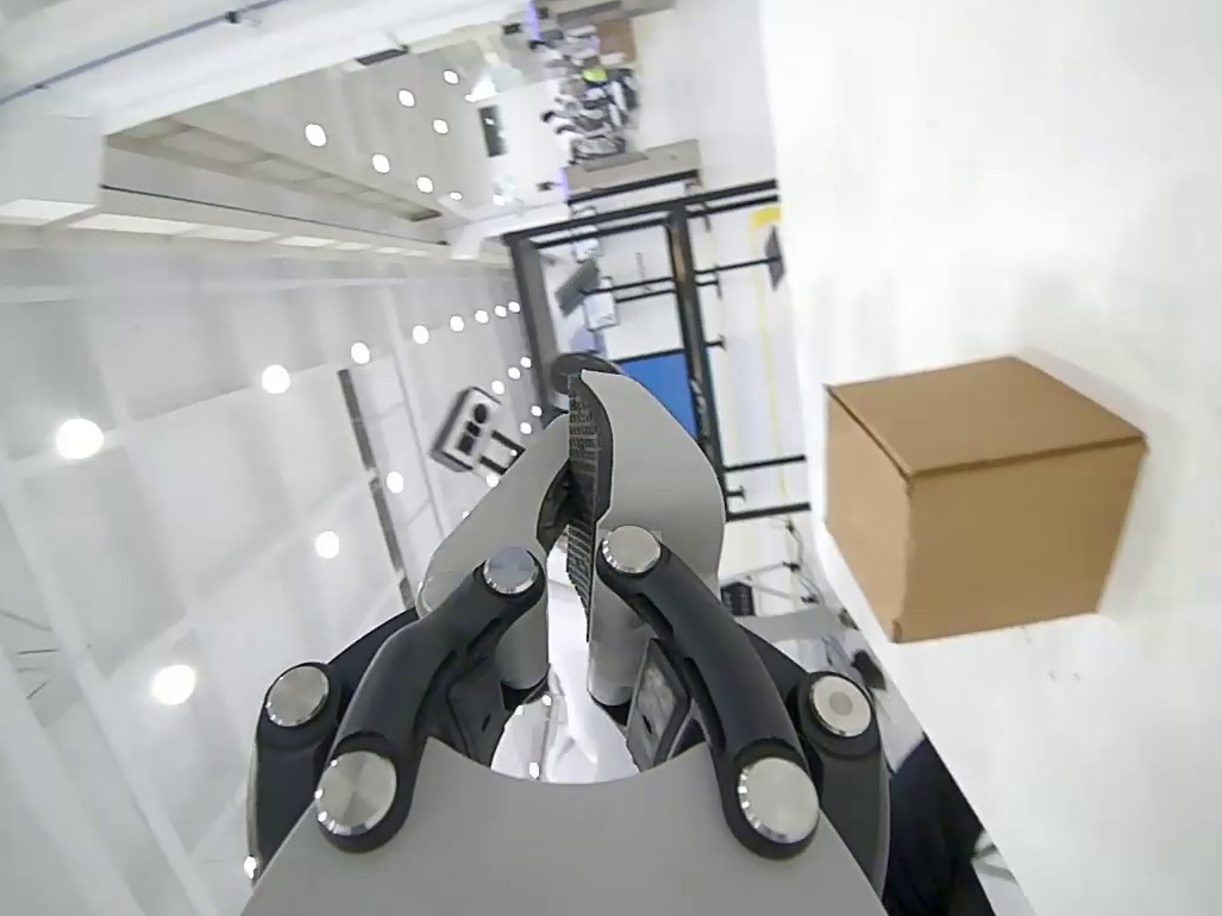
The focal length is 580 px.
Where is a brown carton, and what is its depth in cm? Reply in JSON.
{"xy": [976, 487], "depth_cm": 17.9}
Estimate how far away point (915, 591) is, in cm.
19.4
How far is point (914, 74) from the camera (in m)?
0.266
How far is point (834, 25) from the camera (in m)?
0.344
